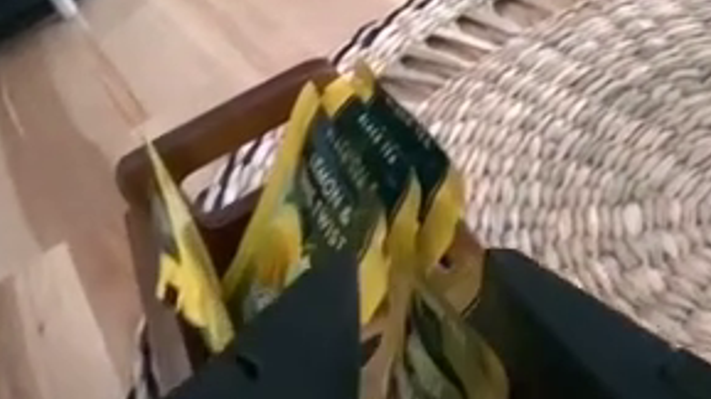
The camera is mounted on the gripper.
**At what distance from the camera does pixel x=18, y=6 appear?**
466 mm

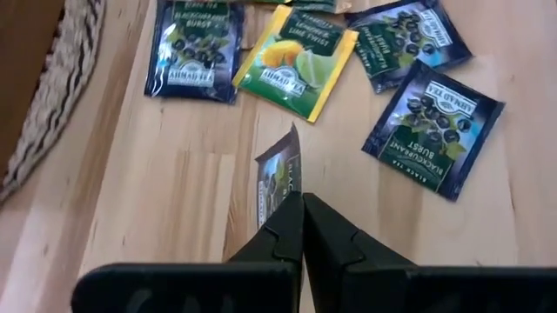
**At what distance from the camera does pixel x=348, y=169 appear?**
183 mm

